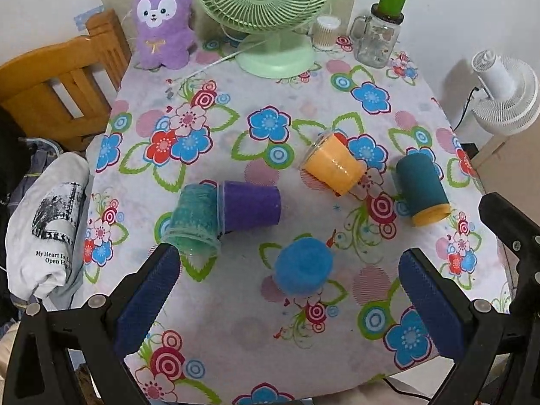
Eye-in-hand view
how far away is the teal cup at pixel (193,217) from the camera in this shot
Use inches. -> 11.7in.
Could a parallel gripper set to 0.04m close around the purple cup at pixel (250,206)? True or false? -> False.
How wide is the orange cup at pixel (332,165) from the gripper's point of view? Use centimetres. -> 8.3cm.
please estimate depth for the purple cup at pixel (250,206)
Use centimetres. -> 31.6cm.
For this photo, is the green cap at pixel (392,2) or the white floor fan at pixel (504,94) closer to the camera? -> The green cap.
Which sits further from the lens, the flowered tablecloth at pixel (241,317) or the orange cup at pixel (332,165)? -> The orange cup.
